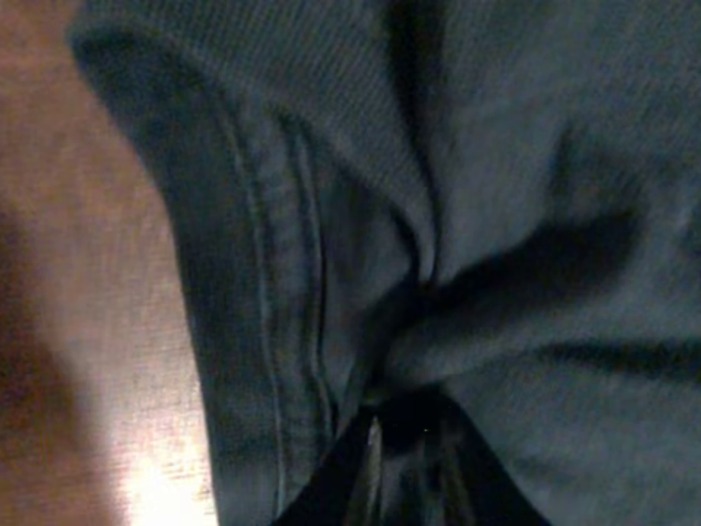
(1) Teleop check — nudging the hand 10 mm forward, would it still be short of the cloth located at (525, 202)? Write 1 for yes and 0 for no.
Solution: 1
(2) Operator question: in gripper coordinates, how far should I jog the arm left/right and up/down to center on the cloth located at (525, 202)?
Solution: Move the gripper 2 cm to the right and 4 cm up.
